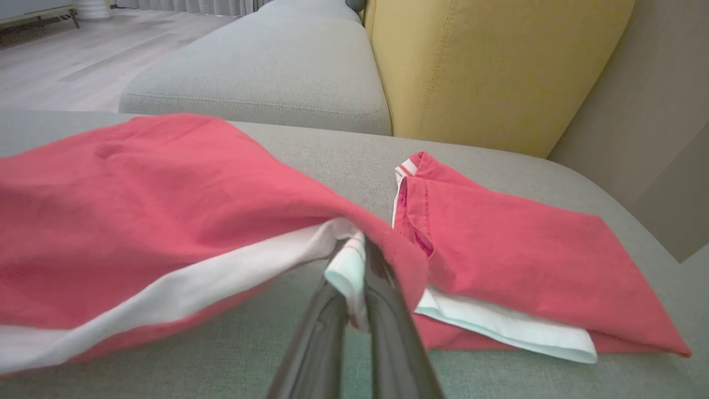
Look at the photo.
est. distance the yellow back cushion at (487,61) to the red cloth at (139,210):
49.1 centimetres
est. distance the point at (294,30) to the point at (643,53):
90.5 centimetres
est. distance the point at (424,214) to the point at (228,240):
14.4 centimetres
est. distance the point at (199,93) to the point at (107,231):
51.8 centimetres
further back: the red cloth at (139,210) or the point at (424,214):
the point at (424,214)
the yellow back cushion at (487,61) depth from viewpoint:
41.8 centimetres
